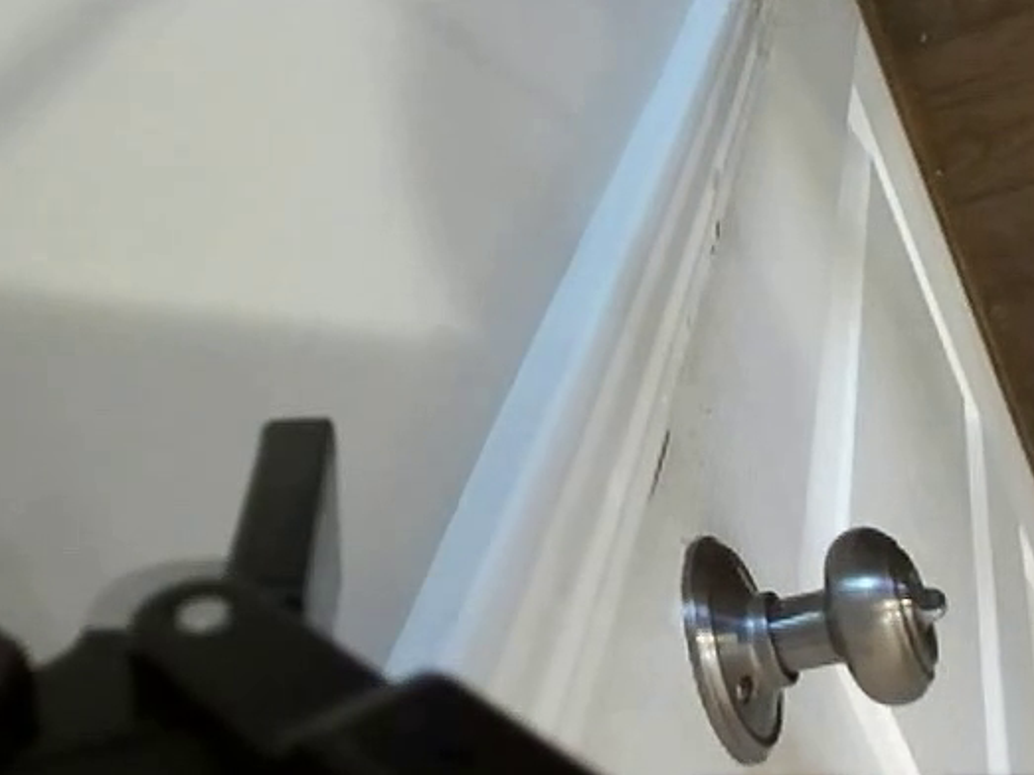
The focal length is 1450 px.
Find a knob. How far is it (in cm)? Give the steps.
Position in the image: (859, 623)
Edge pixels: (688, 651), (935, 638)
Span in pixels = √((935 - 688)² + (651 - 638)²) = 247 px
Actual span ≈ 7.1 cm
Distance from the camera = focal length · actual span / span in pixels = 1450 · 7.1 / 247 = 41.7 cm
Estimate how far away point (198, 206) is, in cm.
25.0
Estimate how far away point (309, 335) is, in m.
0.269
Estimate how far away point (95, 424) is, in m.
0.209
